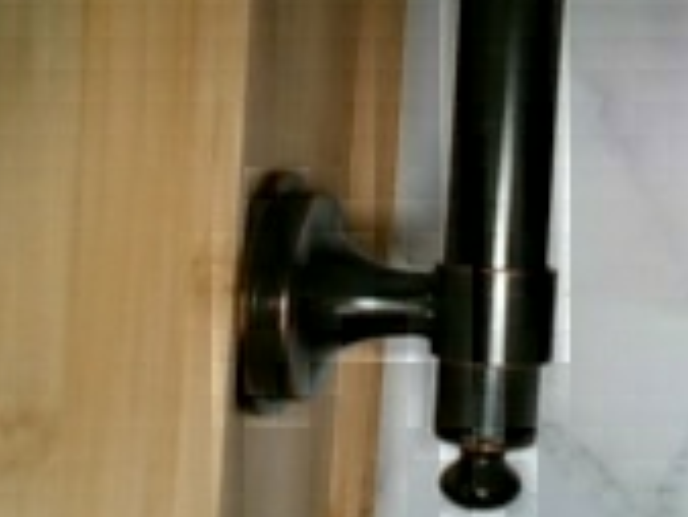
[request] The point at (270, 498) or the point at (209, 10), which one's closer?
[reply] the point at (209, 10)
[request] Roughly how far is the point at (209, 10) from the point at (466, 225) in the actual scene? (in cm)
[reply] 6.7 centimeters
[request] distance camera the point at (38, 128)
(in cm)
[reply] 22.3 centimeters
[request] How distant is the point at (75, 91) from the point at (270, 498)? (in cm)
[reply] 10.4 centimeters
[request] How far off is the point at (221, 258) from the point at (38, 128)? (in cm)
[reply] 4.0 centimeters
